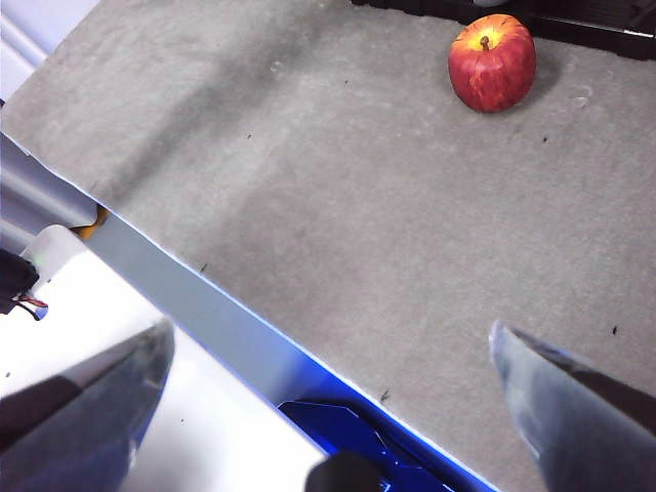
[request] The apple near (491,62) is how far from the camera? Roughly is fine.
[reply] ~36 cm
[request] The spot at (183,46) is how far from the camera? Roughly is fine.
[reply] ~63 cm
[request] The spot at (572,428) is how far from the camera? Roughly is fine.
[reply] ~10 cm
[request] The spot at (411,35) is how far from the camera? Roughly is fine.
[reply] ~49 cm
